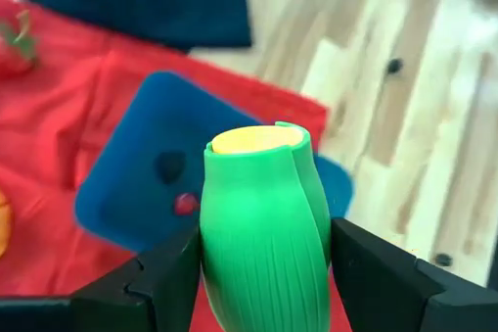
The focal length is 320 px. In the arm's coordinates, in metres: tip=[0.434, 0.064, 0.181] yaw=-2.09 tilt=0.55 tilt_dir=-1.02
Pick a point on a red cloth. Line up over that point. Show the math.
Red cloth: at (27, 125)
Spot straight below the gripper: (270, 234)
Error right in the picture: about -0.141 m
Error up in the picture: about 0.083 m
Picture right, in the arm's axes = (cos(yaw), sin(yaw)) = (cos(-2.09), sin(-2.09)) = (-0.496, -0.868)
Picture up, in the arm's axes = (-sin(yaw), cos(yaw)) = (0.868, -0.496)
Move = error right * picture right + error up * picture up = -0.141 * (-0.496, -0.868) + 0.083 * (0.868, -0.496) = (0.142, 0.081) m
Target = tip + move = (0.434, 0.064) + (0.142, 0.081) = (0.576, 0.145) m
Distance to move = sqrt(0.142^2 + 0.081^2) = 0.163 m
Lined up to begin with (within 0.02 m)? 0.163 >= 0.02, so no
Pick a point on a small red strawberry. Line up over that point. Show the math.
Small red strawberry: at (8, 48)
Spot straight below the gripper: (270, 234)
Error right in the picture: about -0.149 m
Error up in the picture: about 0.135 m
Picture right, in the arm's axes = (cos(yaw), sin(yaw)) = (cos(-2.09), sin(-2.09)) = (-0.496, -0.868)
Picture up, in the arm's axes = (-sin(yaw), cos(yaw)) = (0.868, -0.496)
Move = error right * picture right + error up * picture up = -0.149 * (-0.496, -0.868) + 0.135 * (0.868, -0.496) = (0.191, 0.062) m
Target = tip + move = (0.434, 0.064) + (0.191, 0.062) = (0.625, 0.126) m
Distance to move = sqrt(0.191^2 + 0.062^2) = 0.201 m
Lined up to begin with (within 0.02 m)? 0.201 >= 0.02, so no
